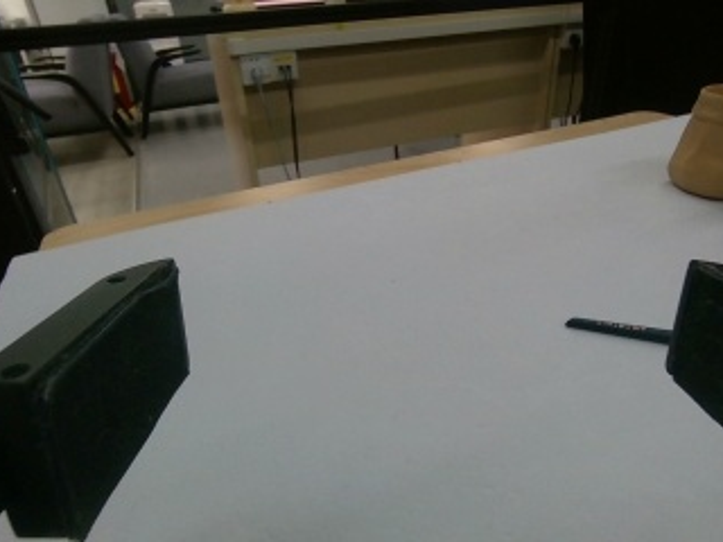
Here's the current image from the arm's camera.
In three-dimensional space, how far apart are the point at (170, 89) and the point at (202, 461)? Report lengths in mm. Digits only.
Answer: 3476
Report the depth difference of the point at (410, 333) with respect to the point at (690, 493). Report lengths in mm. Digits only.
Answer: 92
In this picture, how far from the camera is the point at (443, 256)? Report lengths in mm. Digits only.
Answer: 338
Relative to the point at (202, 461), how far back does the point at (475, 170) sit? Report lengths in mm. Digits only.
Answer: 278
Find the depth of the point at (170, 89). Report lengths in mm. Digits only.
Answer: 3220
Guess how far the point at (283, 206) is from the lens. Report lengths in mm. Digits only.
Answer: 431
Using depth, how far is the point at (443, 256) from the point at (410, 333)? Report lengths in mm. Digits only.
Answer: 89
